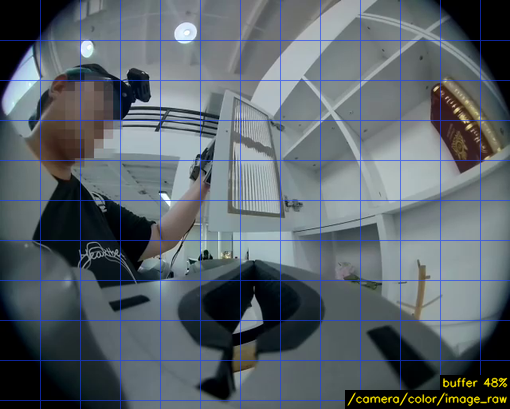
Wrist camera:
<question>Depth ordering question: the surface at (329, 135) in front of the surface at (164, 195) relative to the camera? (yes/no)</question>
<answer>Yes.</answer>
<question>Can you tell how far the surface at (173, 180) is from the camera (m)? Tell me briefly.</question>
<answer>That's 2.50 m.</answer>
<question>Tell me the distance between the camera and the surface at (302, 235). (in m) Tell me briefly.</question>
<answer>I'd estimate 0.38 m.</answer>
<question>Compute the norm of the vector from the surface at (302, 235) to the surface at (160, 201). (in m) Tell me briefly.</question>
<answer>4.30 m</answer>
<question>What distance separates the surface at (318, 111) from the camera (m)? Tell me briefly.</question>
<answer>The camera is 0.54 m from the surface at (318, 111).</answer>
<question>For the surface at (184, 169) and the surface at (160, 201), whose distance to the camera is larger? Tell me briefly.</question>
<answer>I think the surface at (160, 201).</answer>
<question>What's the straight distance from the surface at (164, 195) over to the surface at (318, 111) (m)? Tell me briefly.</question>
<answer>approx 3.30 m</answer>
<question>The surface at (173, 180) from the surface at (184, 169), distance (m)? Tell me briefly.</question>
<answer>1.40 m or so.</answer>
